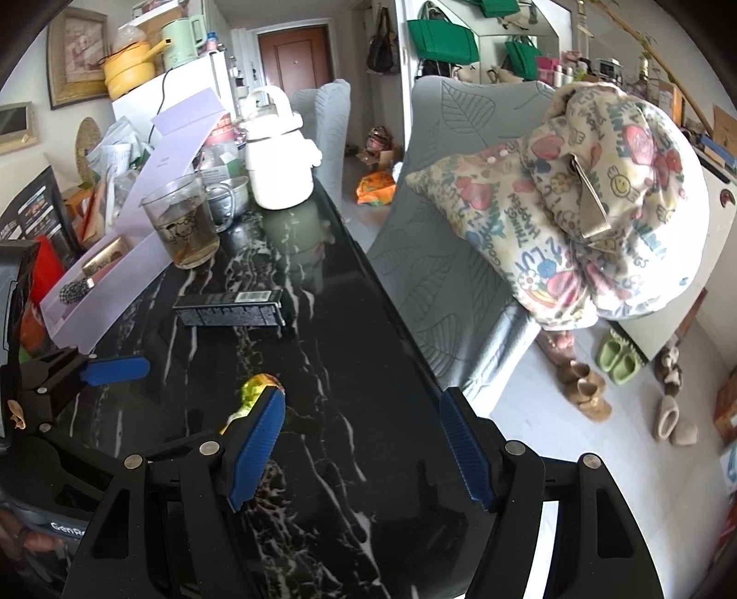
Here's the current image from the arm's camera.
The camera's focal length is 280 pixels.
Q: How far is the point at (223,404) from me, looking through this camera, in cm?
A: 18.9cm from the camera.
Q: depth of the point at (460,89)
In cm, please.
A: The camera is 34.6cm from the point at (460,89).
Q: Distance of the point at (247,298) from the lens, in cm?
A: 22.8cm from the camera.
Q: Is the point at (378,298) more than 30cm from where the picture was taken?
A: No.
